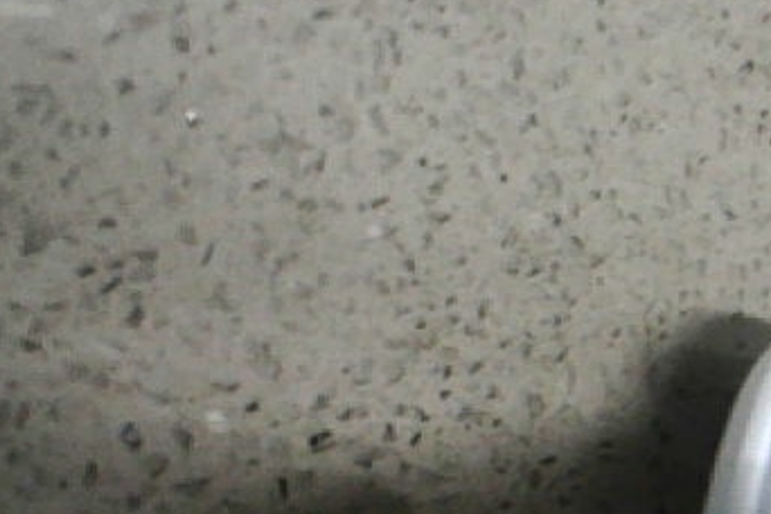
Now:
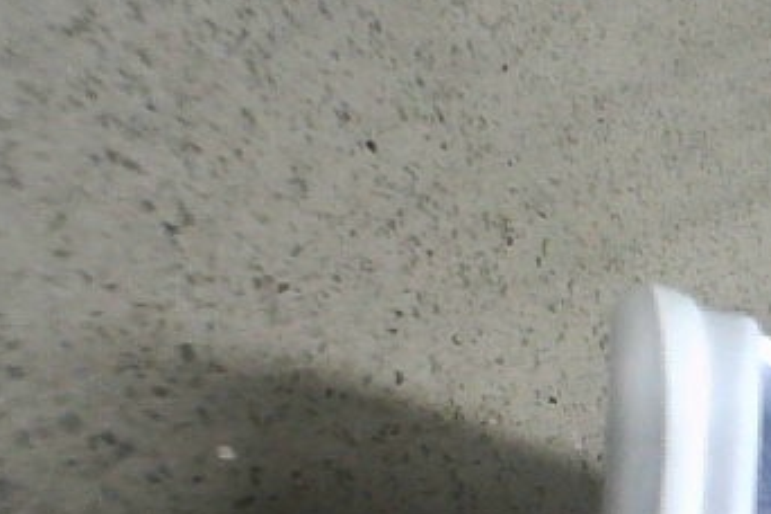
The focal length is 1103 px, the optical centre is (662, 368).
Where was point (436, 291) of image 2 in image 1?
out of view
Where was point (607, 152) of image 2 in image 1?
out of view
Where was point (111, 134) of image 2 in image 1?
out of view
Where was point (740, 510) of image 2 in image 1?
moved
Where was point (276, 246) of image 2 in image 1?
out of view
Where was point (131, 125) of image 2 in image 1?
out of view
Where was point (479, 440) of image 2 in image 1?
out of view
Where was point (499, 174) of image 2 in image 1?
out of view
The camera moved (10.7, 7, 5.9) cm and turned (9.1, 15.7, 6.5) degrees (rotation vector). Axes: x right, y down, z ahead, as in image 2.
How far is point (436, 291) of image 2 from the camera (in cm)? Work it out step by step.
In image 1: out of view, so can't triangulate
Depth: about 24.4 cm
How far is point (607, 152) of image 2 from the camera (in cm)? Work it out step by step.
In image 1: out of view, so can't triangulate
Depth: about 32.6 cm
